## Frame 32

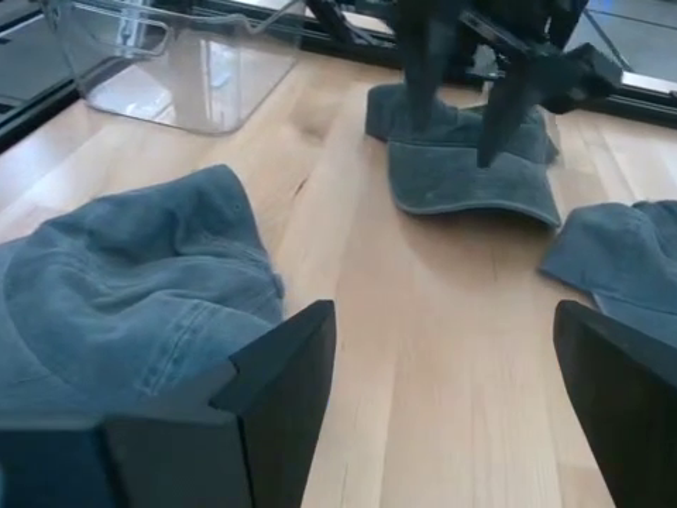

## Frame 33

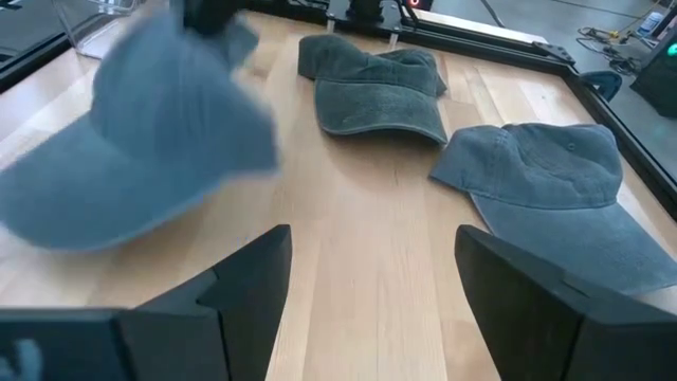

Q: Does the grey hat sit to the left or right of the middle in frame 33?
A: Left
